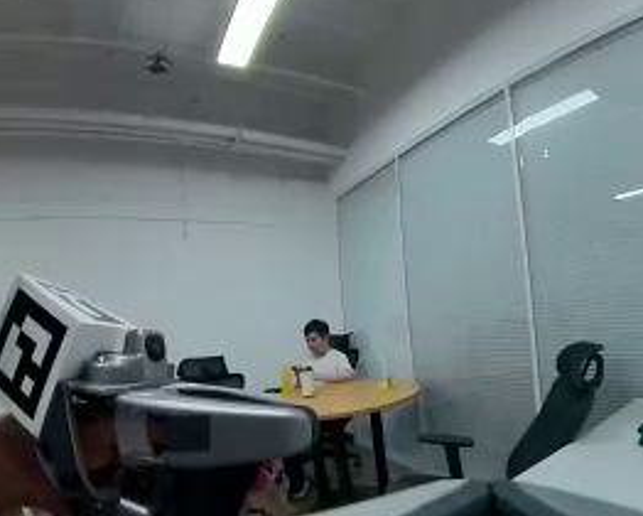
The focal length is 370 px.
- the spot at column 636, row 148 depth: 3.6 ft.
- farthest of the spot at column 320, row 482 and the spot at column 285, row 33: The spot at column 285, row 33.
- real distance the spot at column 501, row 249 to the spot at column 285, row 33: 9.0 ft.
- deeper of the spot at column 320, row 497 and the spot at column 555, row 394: The spot at column 320, row 497.
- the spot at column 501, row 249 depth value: 5.8 ft.
